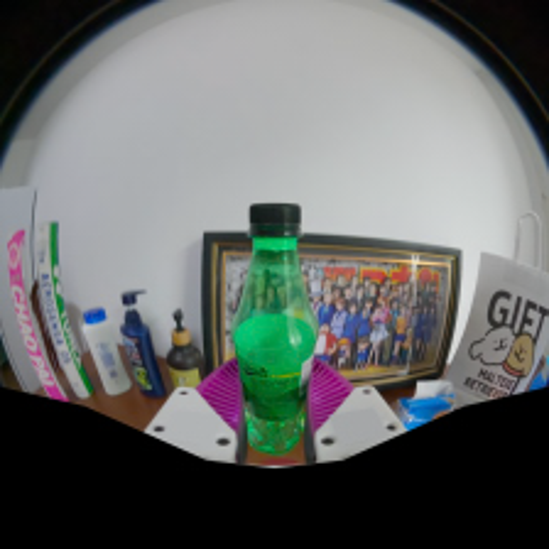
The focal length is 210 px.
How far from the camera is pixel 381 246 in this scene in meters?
0.393

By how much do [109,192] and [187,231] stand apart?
1.097ft

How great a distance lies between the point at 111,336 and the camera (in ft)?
1.106

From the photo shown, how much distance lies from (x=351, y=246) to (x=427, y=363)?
0.382 meters

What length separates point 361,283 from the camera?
422 millimetres

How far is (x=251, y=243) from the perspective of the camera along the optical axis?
41.3 cm

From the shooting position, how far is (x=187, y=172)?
1.470 ft

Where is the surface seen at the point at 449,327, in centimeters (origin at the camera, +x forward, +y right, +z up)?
(39.3, 44.6, -13.6)

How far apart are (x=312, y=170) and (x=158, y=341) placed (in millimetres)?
606

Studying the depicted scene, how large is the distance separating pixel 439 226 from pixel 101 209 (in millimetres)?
990

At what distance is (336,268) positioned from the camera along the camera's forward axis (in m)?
0.427

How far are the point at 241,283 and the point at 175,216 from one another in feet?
0.771

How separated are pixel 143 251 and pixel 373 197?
59.1cm

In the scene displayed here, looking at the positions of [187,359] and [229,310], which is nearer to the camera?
[187,359]

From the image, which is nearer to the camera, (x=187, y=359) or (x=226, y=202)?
(x=187, y=359)

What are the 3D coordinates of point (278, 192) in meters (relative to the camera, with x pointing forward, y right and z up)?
(0.449, 0.007, 0.179)

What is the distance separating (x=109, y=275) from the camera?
0.504 m

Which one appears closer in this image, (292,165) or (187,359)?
(187,359)

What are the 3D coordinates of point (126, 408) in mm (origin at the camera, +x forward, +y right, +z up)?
(301, -323, -292)

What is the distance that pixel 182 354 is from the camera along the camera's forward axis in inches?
13.85

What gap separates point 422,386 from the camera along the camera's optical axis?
0.866ft
